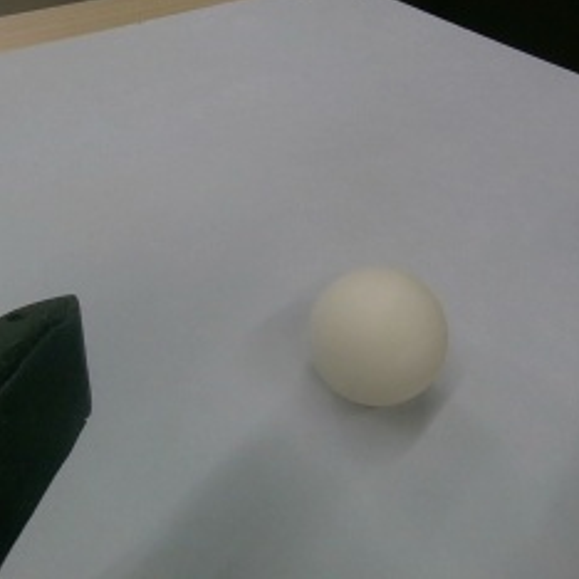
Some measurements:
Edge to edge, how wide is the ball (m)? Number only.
0.037
